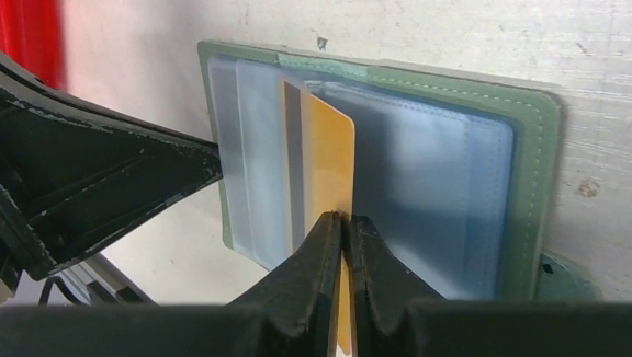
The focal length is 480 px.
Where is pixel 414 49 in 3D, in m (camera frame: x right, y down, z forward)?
(0.028, -0.037, 0.133)

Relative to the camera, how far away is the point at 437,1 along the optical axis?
0.123m

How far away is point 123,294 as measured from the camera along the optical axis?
482 millimetres

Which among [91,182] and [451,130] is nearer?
[451,130]

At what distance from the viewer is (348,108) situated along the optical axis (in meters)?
0.156

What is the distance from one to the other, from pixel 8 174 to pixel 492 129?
168mm

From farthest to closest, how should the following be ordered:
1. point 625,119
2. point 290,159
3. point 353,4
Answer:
point 290,159
point 353,4
point 625,119

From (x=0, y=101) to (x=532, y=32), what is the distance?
0.571 ft

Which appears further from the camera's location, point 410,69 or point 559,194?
point 410,69

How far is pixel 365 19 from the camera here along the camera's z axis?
0.467ft

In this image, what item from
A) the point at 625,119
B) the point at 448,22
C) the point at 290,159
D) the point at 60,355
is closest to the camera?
the point at 60,355

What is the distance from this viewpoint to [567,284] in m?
0.119

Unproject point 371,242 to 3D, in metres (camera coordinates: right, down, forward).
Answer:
(0.014, 0.015, 0.114)

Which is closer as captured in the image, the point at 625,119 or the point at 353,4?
the point at 625,119

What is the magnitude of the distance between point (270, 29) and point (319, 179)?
61 millimetres

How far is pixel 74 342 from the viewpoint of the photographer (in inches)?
1.32

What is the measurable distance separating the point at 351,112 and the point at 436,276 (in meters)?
0.059

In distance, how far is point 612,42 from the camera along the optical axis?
9.5 centimetres

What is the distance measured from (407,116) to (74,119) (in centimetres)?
12.5

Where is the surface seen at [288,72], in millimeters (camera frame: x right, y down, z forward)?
(-10, -39, 175)

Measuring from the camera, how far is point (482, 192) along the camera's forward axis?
12.7 centimetres

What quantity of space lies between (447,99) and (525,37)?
25mm

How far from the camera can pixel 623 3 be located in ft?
0.299
